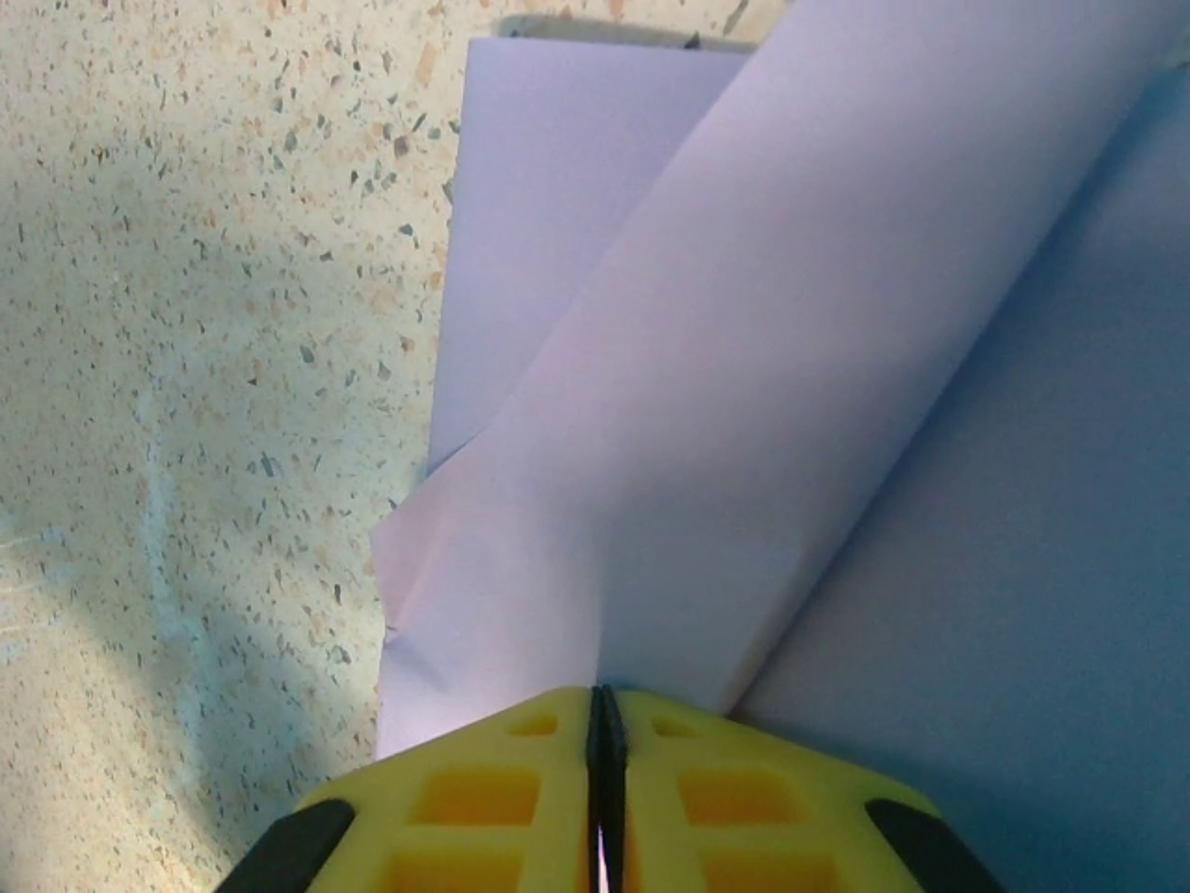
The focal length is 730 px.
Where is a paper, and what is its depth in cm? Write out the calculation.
Position in the image: (740, 367)
Endpoints: (614, 241), (891, 460)
Size in pixels = √((891 - 614)² + (460 - 241)²) = 353 px
True size ≈ 3.8 cm
Distance = focal length × true size / size in pixels = 730 × 3.8 / 353 = 7.9 cm
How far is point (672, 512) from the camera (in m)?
0.080
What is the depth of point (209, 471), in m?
0.154
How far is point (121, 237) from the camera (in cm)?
16.5
